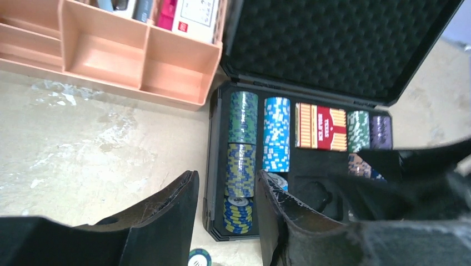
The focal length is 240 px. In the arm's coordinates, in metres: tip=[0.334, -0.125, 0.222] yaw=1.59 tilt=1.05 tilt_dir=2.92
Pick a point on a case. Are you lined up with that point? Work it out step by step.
Case: pixel (329, 54)
Where the gripper would land, going straight down: (177, 175)
Error right in the picture ≈ 0.207 m
Error up in the picture ≈ 0.184 m
Picture right, in the arm's axes = (cos(yaw), sin(yaw)) = (cos(1.59), sin(1.59)) = (-0.019, 1.000)
Picture up, in the arm's axes = (-sin(yaw), cos(yaw)) = (-1.000, -0.019)
Move = error right × picture right + error up × picture up = 0.207 × (-0.019, 1.000) + 0.184 × (-1.000, -0.019) = (-0.188, 0.204) m
Goal = tip + move = (0.334, -0.125) + (-0.188, 0.204) = (0.146, 0.079) m
Distance to move = √((-0.188)² + 0.204²) = 0.277 m
Lined up (within 0.02 m)? 0.277 ≥ 0.02, so no
